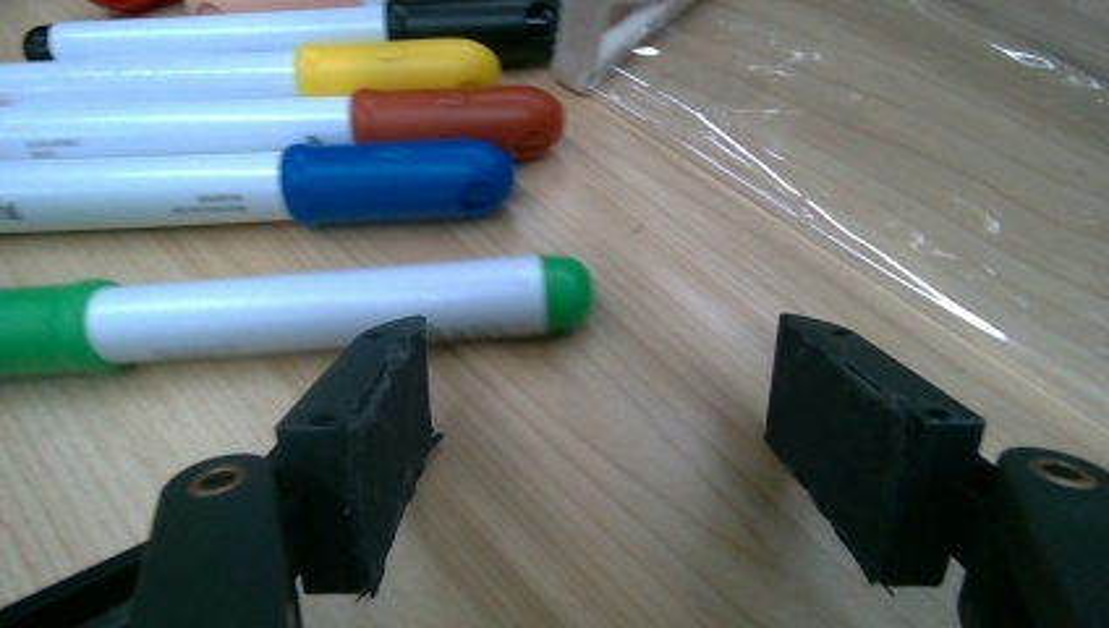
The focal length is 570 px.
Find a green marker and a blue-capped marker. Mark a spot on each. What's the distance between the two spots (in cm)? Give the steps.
Green marker: at (302, 315), depth ≈ 10.7 cm
Blue-capped marker: at (393, 181), depth ≈ 12.1 cm
Gap in the image plane ≈ 3.1 cm
Depth gap = 12.1 − 10.7 = 1.4 cm
Distance = √(gap in the image plane² + depth gap²) = √(3.1² + 1.4²) = 3.4 cm
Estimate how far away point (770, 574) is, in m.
0.09
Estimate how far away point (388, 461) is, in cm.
7.0
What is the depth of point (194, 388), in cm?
10.9
